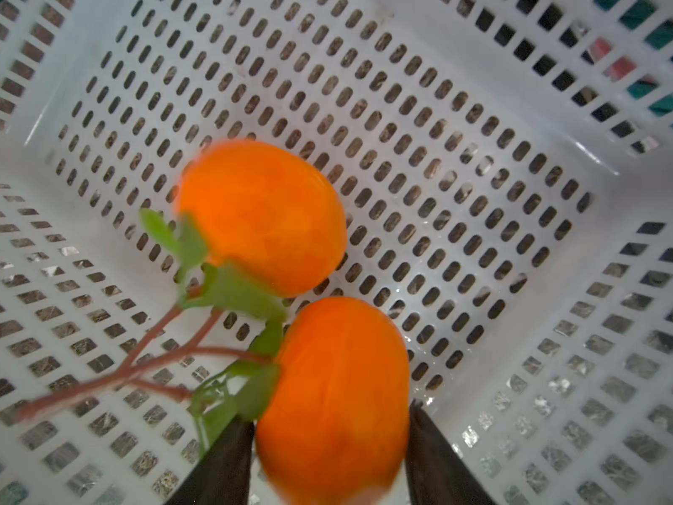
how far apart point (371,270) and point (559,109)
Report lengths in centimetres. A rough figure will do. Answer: Between point (371,270) and point (559,109), the distance is 11 cm.
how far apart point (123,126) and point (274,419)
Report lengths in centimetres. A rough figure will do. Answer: Between point (123,126) and point (274,419), the distance is 18 cm.
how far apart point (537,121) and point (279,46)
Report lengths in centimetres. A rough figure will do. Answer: Between point (537,121) and point (279,46), the distance is 14 cm.
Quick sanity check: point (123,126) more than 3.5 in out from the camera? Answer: yes
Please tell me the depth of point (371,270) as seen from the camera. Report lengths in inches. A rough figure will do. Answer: In camera coordinates, point (371,270) has a depth of 6 in.
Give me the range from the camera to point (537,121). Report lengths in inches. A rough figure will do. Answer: The distance between the lens and point (537,121) is 6 in.
